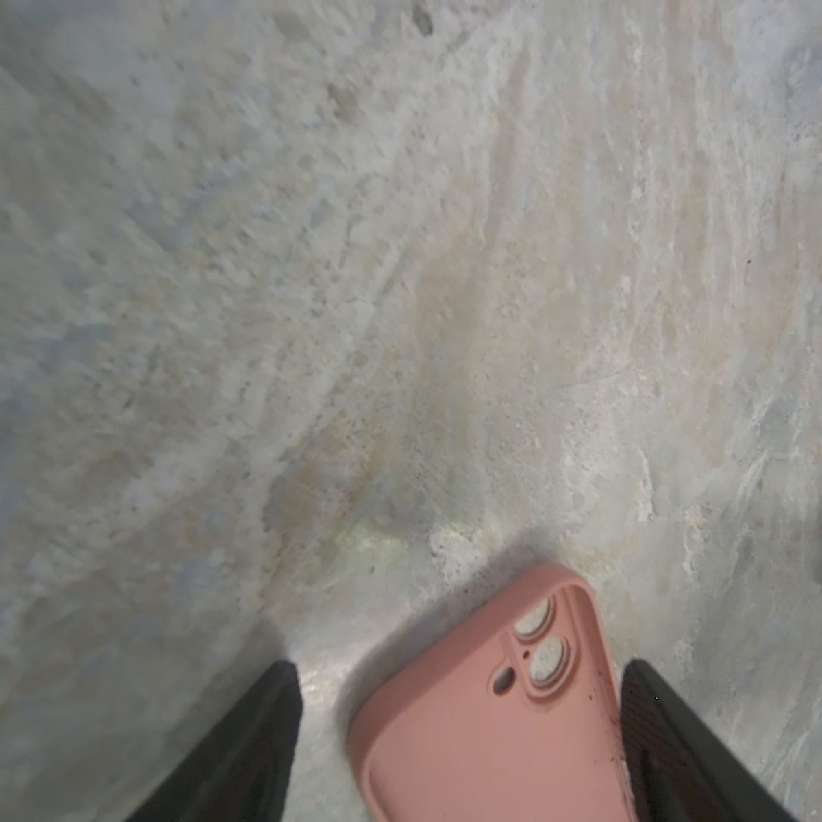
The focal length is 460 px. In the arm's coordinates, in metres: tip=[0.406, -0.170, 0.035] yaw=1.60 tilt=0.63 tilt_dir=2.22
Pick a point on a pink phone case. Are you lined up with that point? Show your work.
Pink phone case: at (468, 749)
Going straight down, the gripper lands at: (406, 631)
Error right in the image ≈ 0.019 m
Error up in the image ≈ -0.039 m
Image right, in the arm's axes = (cos(yaw), sin(yaw)) = (cos(1.60), sin(1.60)) = (-0.029, 1.000)
Image up, in the arm's axes = (-sin(yaw), cos(yaw)) = (-1.000, -0.029)
Move = error right × image right + error up × image up = 0.019 × (-0.029, 1.000) + (-0.039) × (-1.000, -0.029) = (0.038, 0.020) m
New position = tip + move = (0.406, -0.170) + (0.038, 0.020) = (0.444, -0.150) m
Distance to move = √(0.038² + 0.020²) = 0.043 m
Lined up (within 0.02 m)? 0.043 ≥ 0.02, so no
